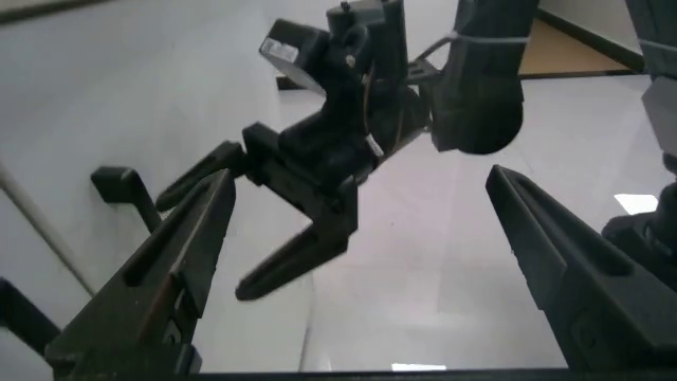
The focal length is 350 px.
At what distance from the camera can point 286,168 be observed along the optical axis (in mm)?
227

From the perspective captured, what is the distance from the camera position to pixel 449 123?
10.16 inches

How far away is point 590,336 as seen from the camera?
7.5cm

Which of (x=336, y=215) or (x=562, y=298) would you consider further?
(x=336, y=215)

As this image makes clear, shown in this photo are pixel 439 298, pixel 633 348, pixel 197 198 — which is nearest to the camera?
pixel 633 348

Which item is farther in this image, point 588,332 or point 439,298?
point 439,298

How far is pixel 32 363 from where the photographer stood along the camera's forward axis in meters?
0.177

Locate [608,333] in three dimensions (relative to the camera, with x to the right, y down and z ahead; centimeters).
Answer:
(5.5, 2.9, 7.0)

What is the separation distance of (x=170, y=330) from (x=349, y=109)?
0.166 metres

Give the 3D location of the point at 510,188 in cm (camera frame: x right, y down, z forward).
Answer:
(5.4, -0.1, 10.8)

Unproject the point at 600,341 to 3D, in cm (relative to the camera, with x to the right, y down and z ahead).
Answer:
(5.5, 3.1, 7.2)

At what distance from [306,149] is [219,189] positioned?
109 millimetres

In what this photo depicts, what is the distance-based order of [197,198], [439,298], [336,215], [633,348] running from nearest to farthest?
[633,348], [197,198], [336,215], [439,298]

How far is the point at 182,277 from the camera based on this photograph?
8.1cm

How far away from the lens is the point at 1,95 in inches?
6.31

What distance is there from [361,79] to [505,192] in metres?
0.119

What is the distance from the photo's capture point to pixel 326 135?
220 mm

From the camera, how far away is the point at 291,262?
7.64 inches

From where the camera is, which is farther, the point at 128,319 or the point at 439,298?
the point at 439,298

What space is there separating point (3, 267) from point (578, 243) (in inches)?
9.41

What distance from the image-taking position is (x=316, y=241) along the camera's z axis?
20.0 cm
